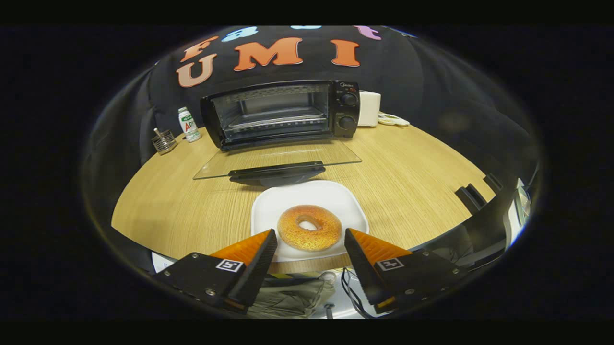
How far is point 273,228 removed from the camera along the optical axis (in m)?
0.165

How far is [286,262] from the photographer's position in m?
0.134

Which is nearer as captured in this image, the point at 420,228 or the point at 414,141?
the point at 420,228

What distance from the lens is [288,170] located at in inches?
8.25

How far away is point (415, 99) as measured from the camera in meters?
0.770

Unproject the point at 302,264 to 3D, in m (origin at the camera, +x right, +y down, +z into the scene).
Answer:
(-0.008, 0.096, 0.132)

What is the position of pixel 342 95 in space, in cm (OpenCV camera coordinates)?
(6.6, -20.2, 28.1)

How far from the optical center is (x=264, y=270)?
0.301 feet

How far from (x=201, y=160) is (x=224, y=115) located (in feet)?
0.481

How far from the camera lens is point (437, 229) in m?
0.148

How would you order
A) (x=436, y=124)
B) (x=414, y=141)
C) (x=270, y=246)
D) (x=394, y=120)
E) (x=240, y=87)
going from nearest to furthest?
(x=270, y=246) < (x=240, y=87) < (x=414, y=141) < (x=394, y=120) < (x=436, y=124)

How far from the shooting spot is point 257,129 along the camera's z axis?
32.9 centimetres

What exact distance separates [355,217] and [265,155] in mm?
245

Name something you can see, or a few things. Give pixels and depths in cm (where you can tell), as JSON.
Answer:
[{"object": "golden sugared doughnut", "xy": [309, 227], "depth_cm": 16.0}, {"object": "white square plate", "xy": [307, 197], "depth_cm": 20.6}, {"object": "white box", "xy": [369, 108], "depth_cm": 40.8}, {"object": "white bottle", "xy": [189, 124], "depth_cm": 43.5}, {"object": "black toaster oven", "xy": [283, 114]}, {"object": "small wire holder", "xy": [164, 141]}]

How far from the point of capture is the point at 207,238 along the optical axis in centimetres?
15.0

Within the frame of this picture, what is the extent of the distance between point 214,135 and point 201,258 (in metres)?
0.343

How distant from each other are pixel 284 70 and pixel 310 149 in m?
0.717

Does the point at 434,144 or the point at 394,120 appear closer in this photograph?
the point at 434,144
